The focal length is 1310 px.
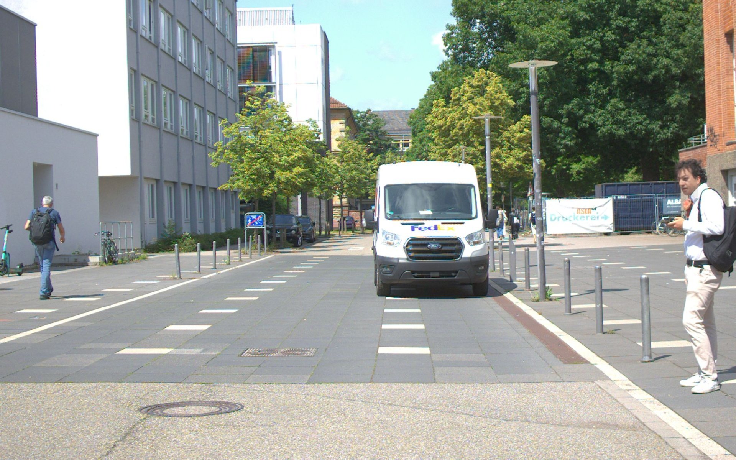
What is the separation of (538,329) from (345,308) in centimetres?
445

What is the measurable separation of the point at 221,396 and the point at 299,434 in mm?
1914

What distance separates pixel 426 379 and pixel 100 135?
36.0 m

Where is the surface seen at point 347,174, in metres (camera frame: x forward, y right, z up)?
(76.61, -1.06, 2.94)

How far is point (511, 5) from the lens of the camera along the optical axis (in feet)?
245

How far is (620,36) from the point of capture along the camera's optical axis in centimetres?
6892

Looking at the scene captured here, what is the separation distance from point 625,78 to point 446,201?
154ft

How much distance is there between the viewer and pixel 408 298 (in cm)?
2255

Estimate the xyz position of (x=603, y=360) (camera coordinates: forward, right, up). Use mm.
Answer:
(12957, 2350, -1329)

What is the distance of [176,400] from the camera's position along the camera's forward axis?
414 inches

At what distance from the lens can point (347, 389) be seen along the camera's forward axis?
11.1m

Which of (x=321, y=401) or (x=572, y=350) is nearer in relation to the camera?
(x=321, y=401)

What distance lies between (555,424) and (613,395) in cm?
141

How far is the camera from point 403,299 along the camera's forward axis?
2208 centimetres

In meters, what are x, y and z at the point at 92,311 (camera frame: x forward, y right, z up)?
(19.78, -4.10, -1.29)

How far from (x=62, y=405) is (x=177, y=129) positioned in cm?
5030

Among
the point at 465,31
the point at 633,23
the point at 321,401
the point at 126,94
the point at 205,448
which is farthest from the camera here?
the point at 465,31

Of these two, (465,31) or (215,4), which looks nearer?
(215,4)

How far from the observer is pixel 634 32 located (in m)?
69.3

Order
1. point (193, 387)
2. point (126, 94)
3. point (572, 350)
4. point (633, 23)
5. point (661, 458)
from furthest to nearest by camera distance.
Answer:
point (633, 23)
point (126, 94)
point (572, 350)
point (193, 387)
point (661, 458)

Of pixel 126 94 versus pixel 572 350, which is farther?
pixel 126 94

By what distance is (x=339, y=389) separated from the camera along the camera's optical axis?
11.1m

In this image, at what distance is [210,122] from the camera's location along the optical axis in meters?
70.5
